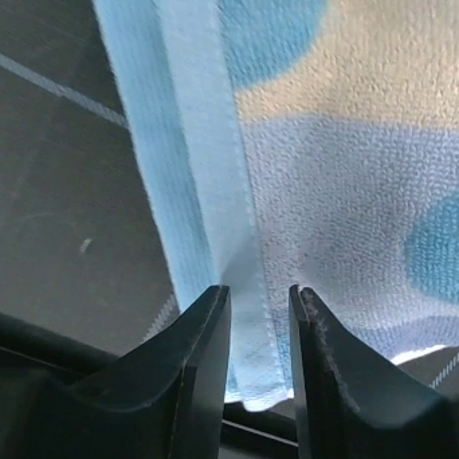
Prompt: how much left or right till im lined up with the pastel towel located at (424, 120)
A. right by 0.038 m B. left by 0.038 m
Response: A.

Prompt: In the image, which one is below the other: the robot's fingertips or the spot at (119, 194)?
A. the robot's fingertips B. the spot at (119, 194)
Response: A.

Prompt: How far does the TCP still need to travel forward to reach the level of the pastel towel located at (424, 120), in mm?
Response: 14 mm

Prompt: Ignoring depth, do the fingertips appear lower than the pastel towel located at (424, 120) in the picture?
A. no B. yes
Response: B.

